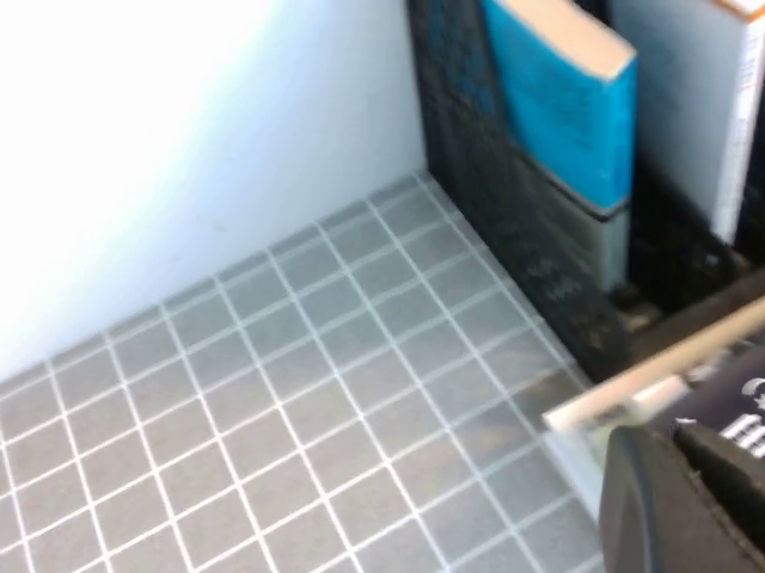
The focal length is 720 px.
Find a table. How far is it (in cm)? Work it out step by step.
Pixel: (274, 394)
Opposite edges: (24, 374), (577, 374)
Size in the image = 577 - 24 = 553 px
True size ≈ 45.4 cm
Depth = focal length * true size / size in the image = 720 * 45.4 / 553 = 59.1 cm
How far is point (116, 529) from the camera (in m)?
0.52
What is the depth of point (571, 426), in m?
0.45
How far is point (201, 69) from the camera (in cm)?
51.2
